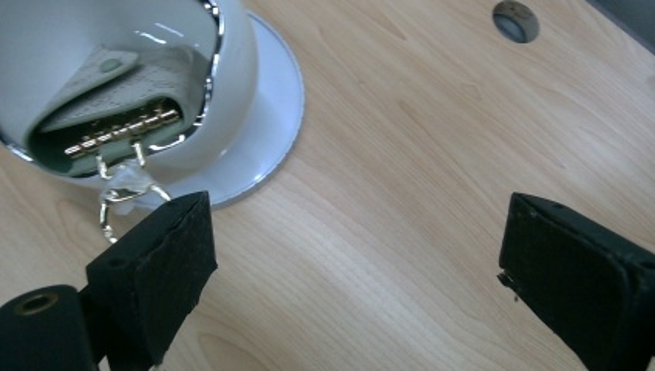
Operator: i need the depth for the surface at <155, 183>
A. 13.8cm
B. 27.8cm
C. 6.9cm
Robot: A
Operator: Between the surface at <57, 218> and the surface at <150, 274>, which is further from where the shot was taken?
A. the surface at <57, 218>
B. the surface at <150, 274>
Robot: A
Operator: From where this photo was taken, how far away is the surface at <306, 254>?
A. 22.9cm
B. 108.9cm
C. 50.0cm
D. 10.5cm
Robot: A
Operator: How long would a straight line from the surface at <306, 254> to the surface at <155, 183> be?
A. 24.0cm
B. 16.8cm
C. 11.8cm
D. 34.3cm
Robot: C
